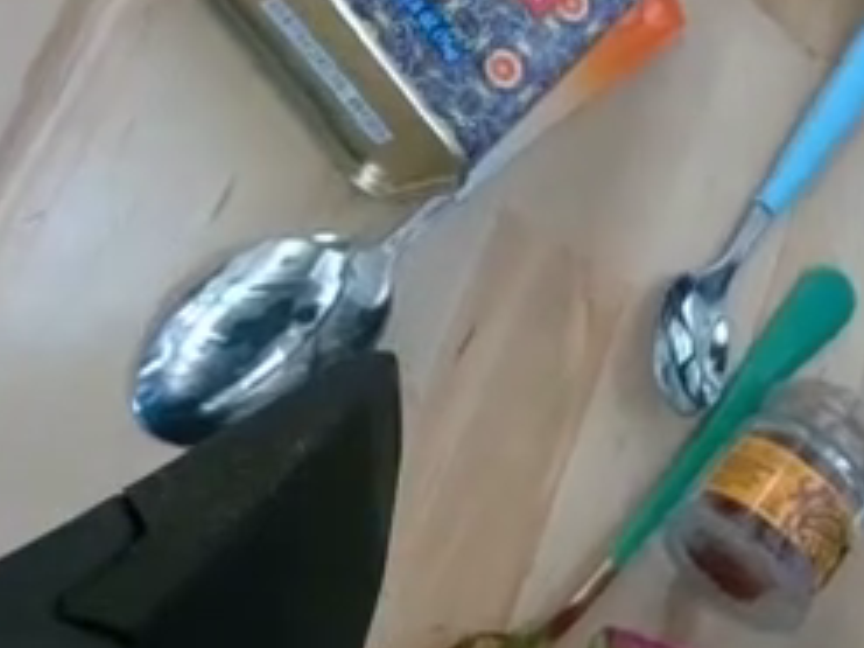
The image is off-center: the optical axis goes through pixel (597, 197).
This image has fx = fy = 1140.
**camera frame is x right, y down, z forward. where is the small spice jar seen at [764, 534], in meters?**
(0.039, 0.079, 0.265)

